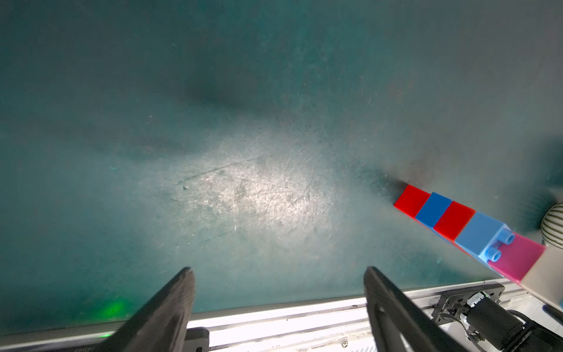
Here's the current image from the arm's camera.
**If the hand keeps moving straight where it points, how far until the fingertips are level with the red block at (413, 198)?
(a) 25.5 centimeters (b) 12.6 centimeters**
b

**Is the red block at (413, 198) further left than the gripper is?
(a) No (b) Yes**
a

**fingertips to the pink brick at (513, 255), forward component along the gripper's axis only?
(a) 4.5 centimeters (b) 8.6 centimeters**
a

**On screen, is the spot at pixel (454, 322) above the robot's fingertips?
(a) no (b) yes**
a

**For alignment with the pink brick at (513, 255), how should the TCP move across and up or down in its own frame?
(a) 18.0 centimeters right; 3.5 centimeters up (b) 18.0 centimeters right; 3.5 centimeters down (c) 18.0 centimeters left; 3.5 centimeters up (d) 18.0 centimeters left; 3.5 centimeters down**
b

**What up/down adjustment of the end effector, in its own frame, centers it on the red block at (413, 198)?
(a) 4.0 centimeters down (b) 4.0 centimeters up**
a

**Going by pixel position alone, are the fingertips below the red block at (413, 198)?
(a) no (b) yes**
b

